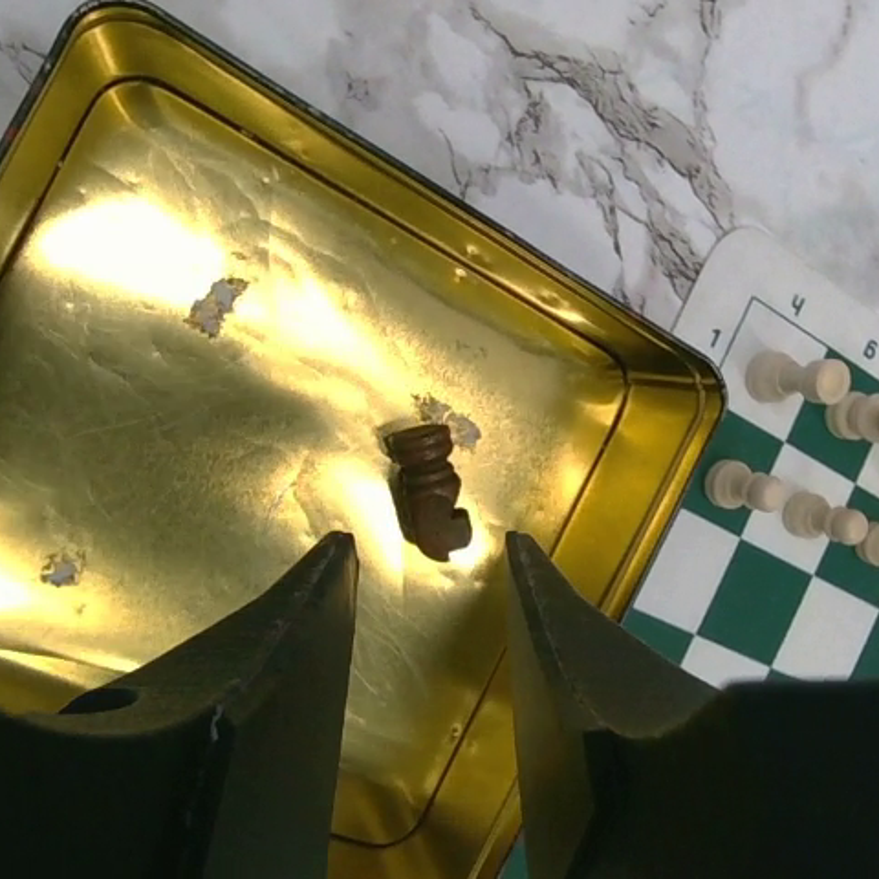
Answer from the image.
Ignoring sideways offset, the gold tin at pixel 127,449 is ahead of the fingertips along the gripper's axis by 52mm.
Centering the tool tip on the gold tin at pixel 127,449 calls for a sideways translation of 81mm left.
